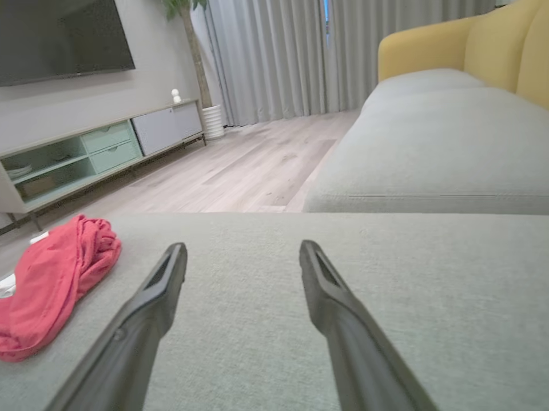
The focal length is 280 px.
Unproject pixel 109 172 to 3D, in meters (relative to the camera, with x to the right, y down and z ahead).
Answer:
(-1.247, -0.258, 2.025)

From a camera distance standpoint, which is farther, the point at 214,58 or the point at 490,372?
the point at 214,58

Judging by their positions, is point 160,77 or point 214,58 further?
point 214,58

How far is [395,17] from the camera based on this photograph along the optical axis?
9.897ft

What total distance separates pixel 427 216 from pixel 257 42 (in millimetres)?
3727

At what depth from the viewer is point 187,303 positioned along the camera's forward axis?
26.2cm

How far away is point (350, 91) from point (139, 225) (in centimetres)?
339.3

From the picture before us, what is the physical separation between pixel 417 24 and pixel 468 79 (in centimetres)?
186.5

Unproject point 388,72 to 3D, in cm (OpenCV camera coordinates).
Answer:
(92.1, -108.1, 250.5)

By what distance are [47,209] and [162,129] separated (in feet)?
3.786

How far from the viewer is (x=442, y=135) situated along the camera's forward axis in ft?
2.237

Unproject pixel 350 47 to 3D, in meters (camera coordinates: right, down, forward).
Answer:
(0.801, -1.682, 3.244)

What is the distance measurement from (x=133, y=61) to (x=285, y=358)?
3003mm

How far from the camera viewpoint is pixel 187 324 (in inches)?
9.32

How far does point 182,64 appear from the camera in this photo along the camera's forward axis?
3216 mm

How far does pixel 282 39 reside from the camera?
3.431 meters

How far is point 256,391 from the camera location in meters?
0.177

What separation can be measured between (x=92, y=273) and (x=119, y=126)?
7.089ft

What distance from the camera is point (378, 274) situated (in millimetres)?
265

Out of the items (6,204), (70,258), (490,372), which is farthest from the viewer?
(6,204)

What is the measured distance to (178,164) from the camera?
2551 mm

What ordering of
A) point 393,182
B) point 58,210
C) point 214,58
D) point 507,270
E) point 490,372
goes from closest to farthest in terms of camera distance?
point 490,372
point 507,270
point 393,182
point 58,210
point 214,58
